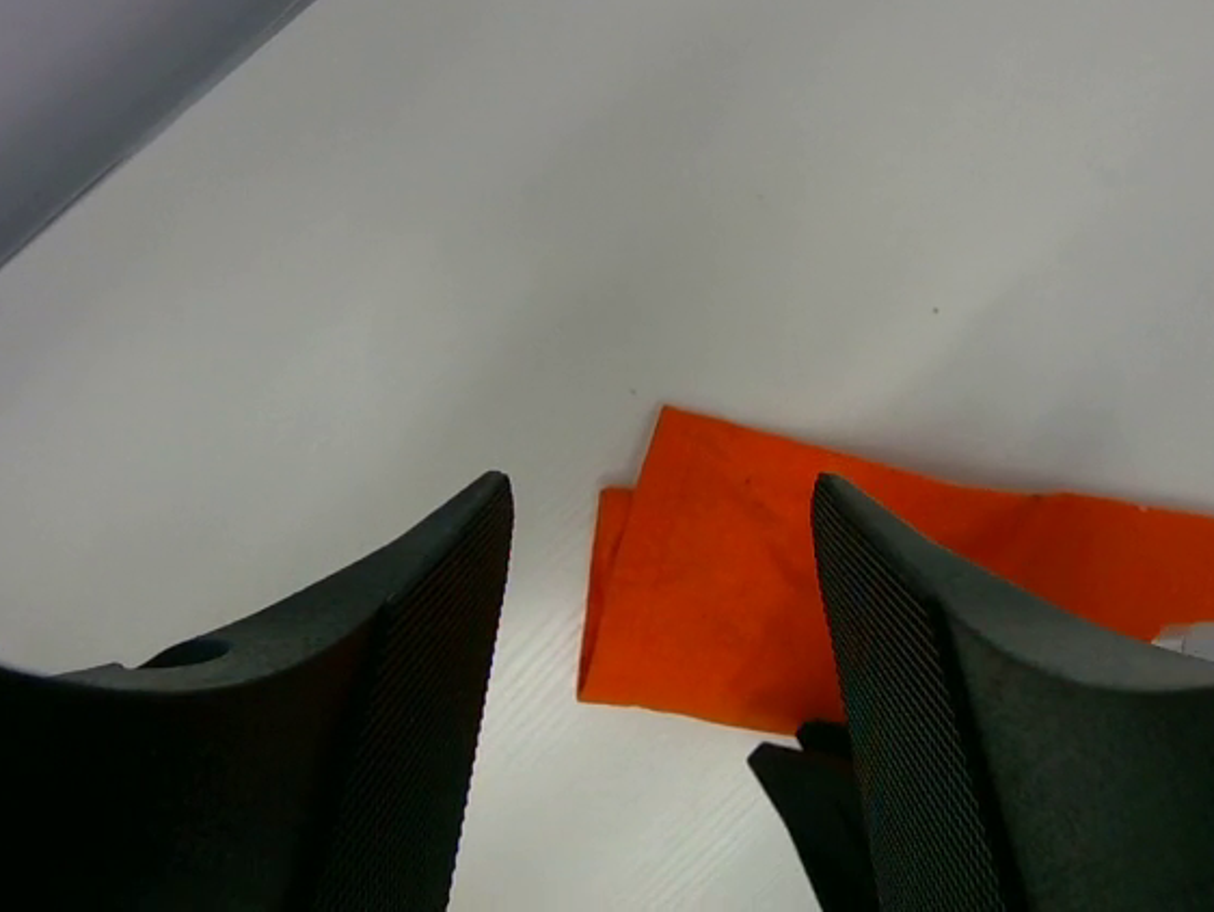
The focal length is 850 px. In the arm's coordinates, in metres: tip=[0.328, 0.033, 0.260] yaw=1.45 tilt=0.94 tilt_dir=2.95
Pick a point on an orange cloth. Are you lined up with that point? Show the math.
Orange cloth: pixel (703, 614)
Where the gripper would land if lowered vertically: (614, 467)
Error right in the picture ~ 0.040 m
Error up in the picture ~ -0.068 m
Picture right, in the arm's axes = (cos(yaw), sin(yaw)) = (cos(1.45), sin(1.45)) = (0.121, 0.993)
Picture up, in the arm's axes = (-sin(yaw), cos(yaw)) = (-0.993, 0.121)
Move = error right * picture right + error up * picture up = 0.040 * (0.121, 0.993) + (-0.068) * (-0.993, 0.121) = (0.072, 0.031) m
Target = tip + move = (0.328, 0.033) + (0.072, 0.031) = (0.400, 0.064) m
Length of the move = sqrt(0.072**2 + 0.031**2) = 0.078 m
Lined up (within 0.02 m)? 0.078 >= 0.02, so no
